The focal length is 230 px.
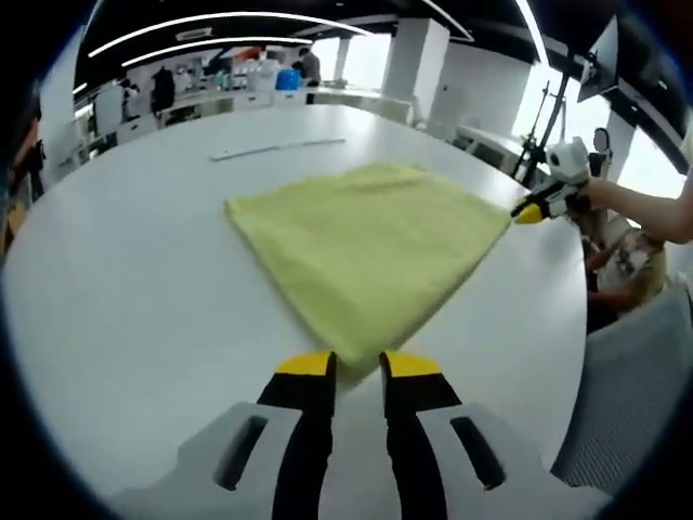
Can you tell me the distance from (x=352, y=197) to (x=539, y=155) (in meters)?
0.885

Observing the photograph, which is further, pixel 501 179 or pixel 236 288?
pixel 501 179

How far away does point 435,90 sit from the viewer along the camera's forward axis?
342.0 cm

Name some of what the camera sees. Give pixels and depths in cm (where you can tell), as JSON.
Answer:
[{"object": "thin pale strip", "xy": [277, 148], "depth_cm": 39.3}, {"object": "yellow garment", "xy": [364, 244], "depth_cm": 21.1}, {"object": "white worktop", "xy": [130, 302]}]

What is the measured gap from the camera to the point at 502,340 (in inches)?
6.18

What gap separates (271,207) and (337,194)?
8.2 cm

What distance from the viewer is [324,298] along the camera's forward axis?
0.159 metres

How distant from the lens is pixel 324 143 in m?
0.448

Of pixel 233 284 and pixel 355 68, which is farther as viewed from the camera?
pixel 355 68

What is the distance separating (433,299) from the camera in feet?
0.586

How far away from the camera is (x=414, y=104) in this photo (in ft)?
9.629

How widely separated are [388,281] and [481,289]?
9.7cm

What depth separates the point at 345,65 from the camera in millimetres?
4109

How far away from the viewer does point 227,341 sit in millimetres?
125

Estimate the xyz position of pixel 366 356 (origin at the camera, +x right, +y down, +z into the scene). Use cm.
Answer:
(0.6, 6.3, 13.4)

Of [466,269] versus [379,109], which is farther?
[379,109]

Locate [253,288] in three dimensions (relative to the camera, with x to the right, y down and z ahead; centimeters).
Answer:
(-7.7, 2.5, 16.0)

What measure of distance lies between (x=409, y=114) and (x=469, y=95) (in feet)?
5.479
